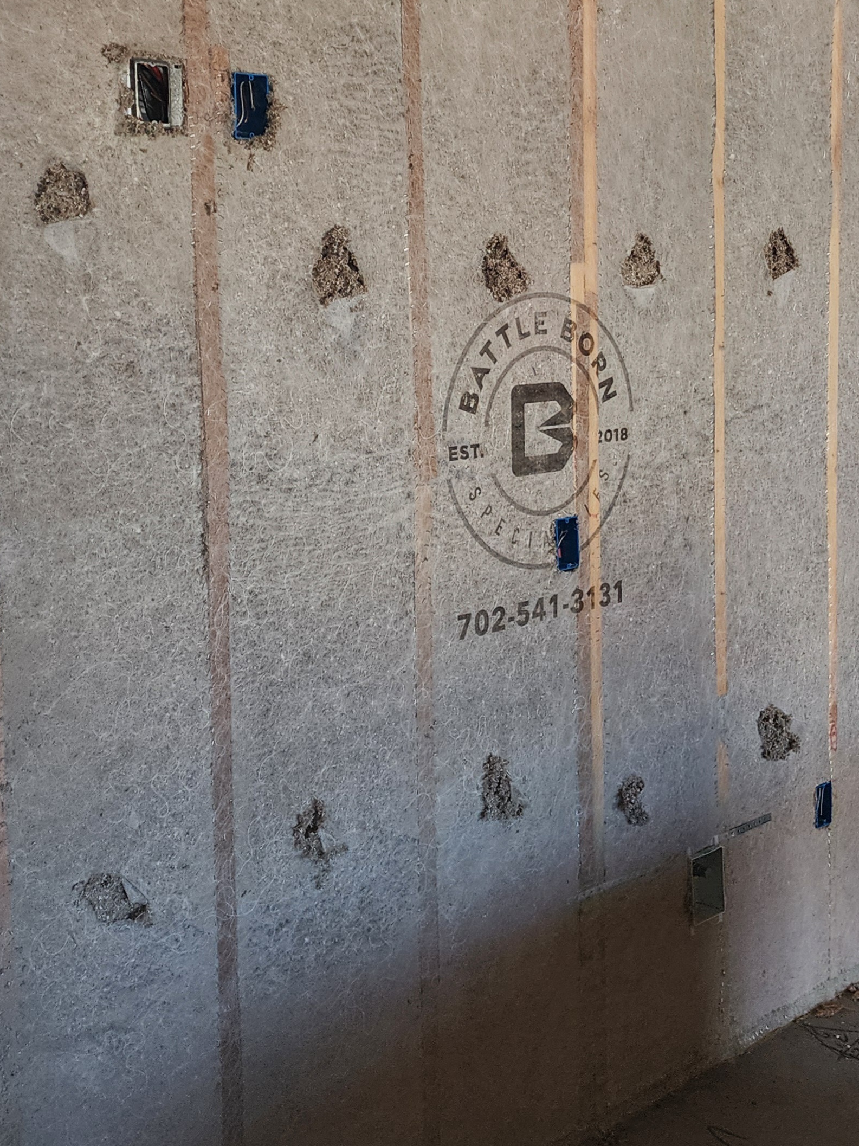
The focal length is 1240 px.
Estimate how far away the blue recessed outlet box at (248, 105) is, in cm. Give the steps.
Edges: (251, 73), (251, 138)
Physical size ≈ 10.1 cm
Size in the image = 138 - 73 = 65 px
Distance from the camera = focal length * physical size / size in the image = 1240 * 10.1 / 65 = 192.7 cm
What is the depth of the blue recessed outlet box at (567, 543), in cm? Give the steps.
Edges: (565, 516), (568, 571)
Physical size ≈ 10.9 cm
Size in the image = sqrt((568 - 565)^2 + (571 - 516)^2) = 55 px
Distance from the camera = focal length * physical size / size in the image = 1240 * 10.9 / 55 = 245.7 cm
